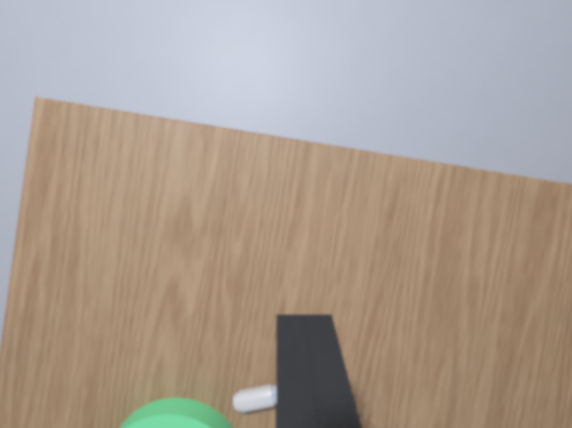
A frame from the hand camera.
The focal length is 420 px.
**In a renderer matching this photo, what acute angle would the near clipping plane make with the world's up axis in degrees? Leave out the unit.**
84

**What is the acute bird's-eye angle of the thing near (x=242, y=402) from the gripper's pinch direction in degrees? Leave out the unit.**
11

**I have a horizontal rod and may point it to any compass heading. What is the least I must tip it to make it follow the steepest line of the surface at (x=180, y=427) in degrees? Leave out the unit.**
0

